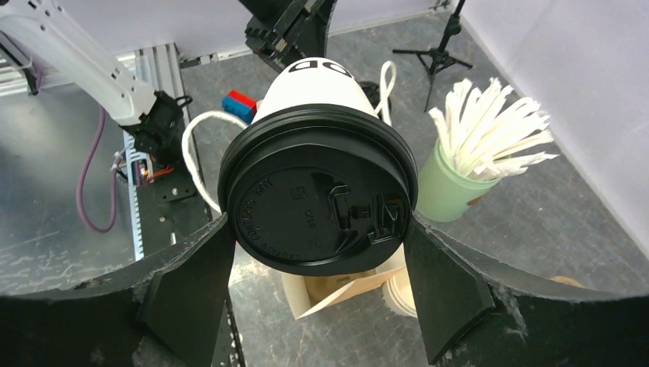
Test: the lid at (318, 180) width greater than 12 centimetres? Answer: No
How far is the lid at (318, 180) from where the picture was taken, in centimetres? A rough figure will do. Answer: 13
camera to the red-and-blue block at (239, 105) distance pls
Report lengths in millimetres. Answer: 661
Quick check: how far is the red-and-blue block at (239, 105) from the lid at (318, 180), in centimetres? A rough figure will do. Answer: 58
